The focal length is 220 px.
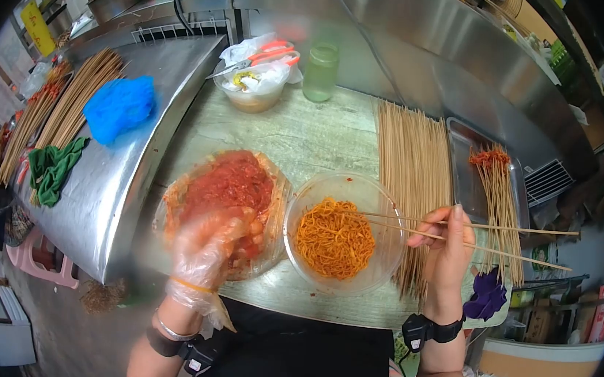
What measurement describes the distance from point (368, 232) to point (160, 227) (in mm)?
364

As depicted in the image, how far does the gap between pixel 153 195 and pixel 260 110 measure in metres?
0.301

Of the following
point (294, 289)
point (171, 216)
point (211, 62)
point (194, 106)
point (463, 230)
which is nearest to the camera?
point (463, 230)

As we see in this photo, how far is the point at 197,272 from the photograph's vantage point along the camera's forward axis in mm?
191

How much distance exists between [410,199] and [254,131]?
0.360 m

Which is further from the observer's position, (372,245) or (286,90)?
(286,90)

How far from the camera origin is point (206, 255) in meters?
0.202

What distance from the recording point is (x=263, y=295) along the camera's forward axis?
1.175 feet

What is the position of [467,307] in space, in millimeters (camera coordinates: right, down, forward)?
(386, 266, 356)

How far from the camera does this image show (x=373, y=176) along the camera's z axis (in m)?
0.452

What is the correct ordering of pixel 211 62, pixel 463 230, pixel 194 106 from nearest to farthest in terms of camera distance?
pixel 463 230, pixel 211 62, pixel 194 106

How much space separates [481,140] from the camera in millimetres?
512

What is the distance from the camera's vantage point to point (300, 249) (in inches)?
13.54

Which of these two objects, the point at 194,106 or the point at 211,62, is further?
the point at 194,106

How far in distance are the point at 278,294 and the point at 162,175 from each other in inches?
13.59

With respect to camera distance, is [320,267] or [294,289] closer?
[320,267]

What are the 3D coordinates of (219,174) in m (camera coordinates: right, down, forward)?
(-0.136, -0.024, 0.354)

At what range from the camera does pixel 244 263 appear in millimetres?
315

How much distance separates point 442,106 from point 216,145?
0.611m

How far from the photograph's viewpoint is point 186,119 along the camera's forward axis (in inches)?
18.59

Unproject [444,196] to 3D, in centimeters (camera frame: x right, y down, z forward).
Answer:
(32.5, 1.3, 43.7)

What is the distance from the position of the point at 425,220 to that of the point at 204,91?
55.9 cm

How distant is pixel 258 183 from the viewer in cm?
35.5
